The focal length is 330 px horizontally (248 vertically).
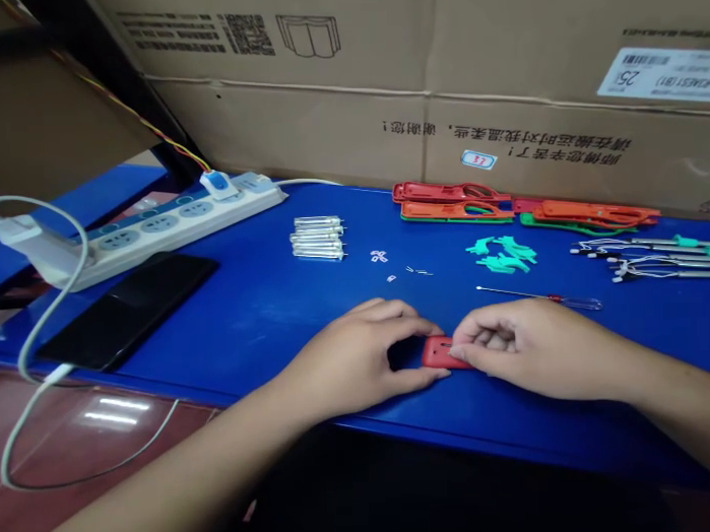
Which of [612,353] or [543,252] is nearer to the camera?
[612,353]

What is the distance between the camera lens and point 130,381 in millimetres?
336

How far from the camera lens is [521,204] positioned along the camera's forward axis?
42.4 cm

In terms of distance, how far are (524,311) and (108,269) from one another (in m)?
0.424

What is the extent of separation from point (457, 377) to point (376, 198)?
33.4 cm

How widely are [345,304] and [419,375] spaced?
0.425 ft

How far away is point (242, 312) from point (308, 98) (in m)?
0.334

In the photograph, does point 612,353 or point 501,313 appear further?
point 501,313

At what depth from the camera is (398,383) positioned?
0.244 meters

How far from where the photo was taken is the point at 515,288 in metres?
0.328

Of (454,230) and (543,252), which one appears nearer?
(543,252)

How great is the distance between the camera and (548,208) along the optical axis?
389 millimetres

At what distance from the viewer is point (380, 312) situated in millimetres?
265

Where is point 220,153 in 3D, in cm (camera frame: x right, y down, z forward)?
(-19.8, -22.6, 53.7)

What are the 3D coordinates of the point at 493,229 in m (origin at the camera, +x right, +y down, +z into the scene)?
(0.180, -0.062, 0.396)

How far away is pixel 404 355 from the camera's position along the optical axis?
11.01 inches

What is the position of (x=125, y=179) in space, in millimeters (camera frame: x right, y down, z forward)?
(-350, -178, 579)

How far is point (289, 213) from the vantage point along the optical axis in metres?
0.465

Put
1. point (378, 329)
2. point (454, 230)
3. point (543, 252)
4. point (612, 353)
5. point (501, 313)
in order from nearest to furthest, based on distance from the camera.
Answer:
1. point (612, 353)
2. point (501, 313)
3. point (378, 329)
4. point (543, 252)
5. point (454, 230)

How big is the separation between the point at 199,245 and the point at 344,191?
0.716ft

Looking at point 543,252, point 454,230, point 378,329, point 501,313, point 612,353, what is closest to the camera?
point 612,353

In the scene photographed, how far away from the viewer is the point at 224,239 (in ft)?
1.459

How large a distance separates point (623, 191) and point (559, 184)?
82mm
